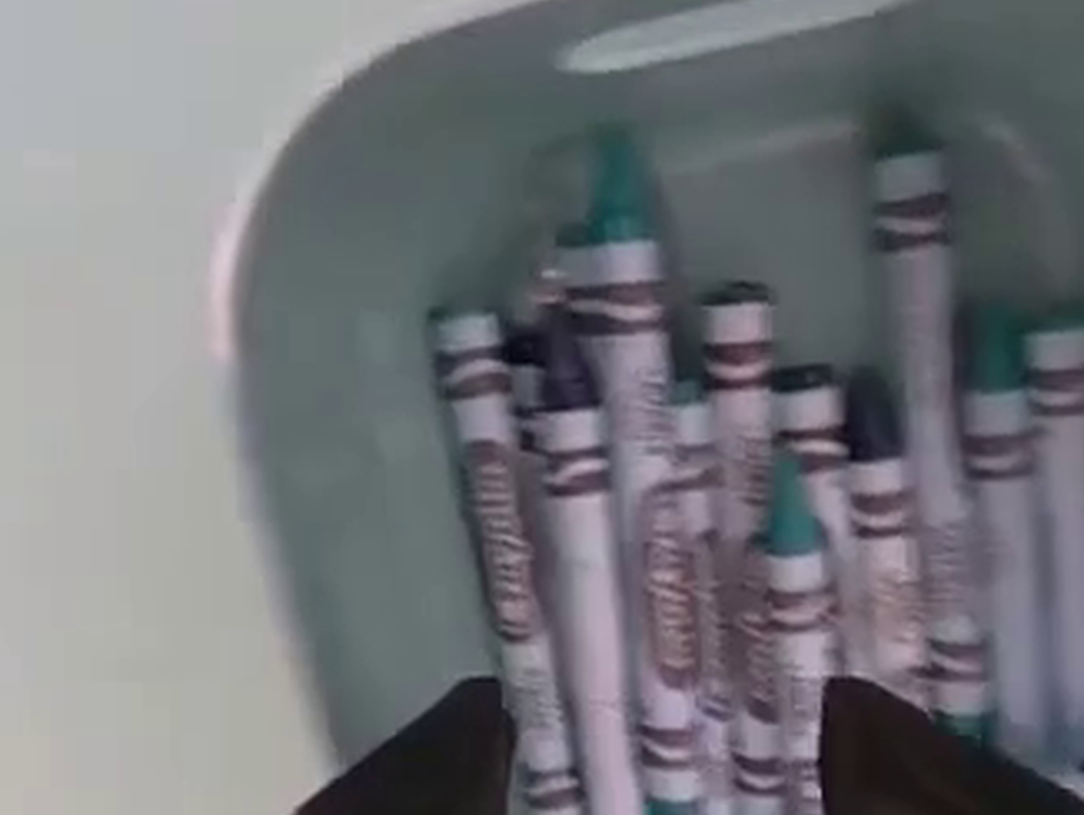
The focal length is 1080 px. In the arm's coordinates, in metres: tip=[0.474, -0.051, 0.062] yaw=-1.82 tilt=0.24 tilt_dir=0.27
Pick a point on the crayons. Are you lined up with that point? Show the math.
Crayons: pixel (636, 656)
Going straight down, the gripper lands at: (673, 659)
Error right in the image: about -0.005 m
Error up in the image: about 0.000 m
Image right, in the arm's axes = (cos(yaw), sin(yaw)) = (cos(-1.82), sin(-1.82)) = (-0.247, -0.969)
Image up, in the arm's axes = (-sin(yaw), cos(yaw)) = (0.969, -0.247)
Move = error right * image right + error up * image up = -0.005 * (-0.247, -0.969) + 0.000 * (0.969, -0.247) = (0.001, 0.005) m
Goal = tip + move = (0.474, -0.051) + (0.001, 0.005) = (0.475, -0.046) m
Length of the move = sqrt(0.001^2 + 0.005^2) = 0.005 m
Lined up (within 0.02 m)? 0.005 < 0.02, so yes
